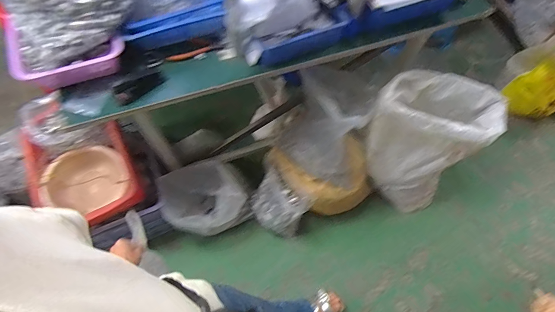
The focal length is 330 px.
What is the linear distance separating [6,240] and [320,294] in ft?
3.859

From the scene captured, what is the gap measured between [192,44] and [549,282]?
5.402 feet

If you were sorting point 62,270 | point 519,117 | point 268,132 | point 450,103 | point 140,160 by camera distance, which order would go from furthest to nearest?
point 519,117, point 268,132, point 140,160, point 450,103, point 62,270

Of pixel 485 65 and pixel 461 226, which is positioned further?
pixel 485 65

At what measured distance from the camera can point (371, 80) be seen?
61.79 inches

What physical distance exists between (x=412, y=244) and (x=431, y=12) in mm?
891

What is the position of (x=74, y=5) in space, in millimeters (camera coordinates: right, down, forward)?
(-423, -315, 692)

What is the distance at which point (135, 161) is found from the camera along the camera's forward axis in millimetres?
1234

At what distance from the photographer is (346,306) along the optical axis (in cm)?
126.0

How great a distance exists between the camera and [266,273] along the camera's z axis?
4.316 feet

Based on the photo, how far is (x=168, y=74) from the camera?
32.10 inches

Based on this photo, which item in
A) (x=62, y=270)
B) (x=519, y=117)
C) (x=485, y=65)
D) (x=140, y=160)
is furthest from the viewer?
(x=485, y=65)

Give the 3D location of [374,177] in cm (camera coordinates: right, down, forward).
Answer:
(37.3, 8.4, 127.6)

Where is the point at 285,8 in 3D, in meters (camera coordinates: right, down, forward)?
(0.018, -0.347, 0.782)

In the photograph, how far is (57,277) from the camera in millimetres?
203

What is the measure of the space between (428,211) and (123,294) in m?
1.449

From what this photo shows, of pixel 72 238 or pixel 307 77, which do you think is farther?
pixel 307 77

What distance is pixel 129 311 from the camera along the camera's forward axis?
0.754 ft

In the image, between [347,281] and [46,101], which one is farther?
[347,281]

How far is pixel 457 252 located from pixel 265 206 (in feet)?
2.739

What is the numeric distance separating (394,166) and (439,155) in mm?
153

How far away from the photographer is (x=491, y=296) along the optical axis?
132.3cm

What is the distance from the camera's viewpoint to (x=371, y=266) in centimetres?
132.5
